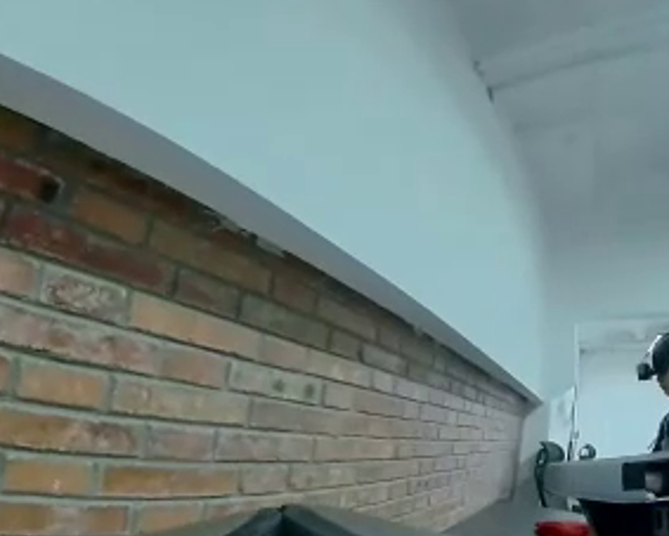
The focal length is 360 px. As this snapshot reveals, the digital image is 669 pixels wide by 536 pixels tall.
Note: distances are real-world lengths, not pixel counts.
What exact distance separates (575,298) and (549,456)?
48.24 inches

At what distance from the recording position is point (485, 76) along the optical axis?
1706mm

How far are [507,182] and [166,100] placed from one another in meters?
1.755

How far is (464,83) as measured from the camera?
1.418 m

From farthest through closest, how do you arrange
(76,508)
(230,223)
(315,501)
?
(315,501)
(230,223)
(76,508)

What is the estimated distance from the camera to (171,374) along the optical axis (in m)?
0.454

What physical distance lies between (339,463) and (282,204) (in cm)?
57.2

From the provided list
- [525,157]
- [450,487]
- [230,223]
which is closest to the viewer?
[230,223]

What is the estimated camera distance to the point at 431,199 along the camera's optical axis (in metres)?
0.906

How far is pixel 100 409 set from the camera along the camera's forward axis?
36.3cm

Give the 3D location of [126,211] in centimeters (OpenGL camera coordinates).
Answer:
(-27.9, 8.7, -44.1)

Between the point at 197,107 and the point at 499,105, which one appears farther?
the point at 499,105

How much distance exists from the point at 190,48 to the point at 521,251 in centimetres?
184.4

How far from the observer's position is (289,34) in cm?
56.2

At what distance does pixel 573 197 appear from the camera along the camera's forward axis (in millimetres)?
2892

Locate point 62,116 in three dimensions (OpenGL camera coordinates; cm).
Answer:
(-28.3, 18.0, -31.7)

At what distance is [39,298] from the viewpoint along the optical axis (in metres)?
0.333

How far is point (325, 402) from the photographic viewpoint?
704 millimetres

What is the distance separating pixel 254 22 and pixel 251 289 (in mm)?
424

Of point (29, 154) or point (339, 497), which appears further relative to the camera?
point (339, 497)

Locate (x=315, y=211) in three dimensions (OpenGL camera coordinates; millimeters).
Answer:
(-27, 85, -537)

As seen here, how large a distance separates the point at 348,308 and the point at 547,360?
234.0cm

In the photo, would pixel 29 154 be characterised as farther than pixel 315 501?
No
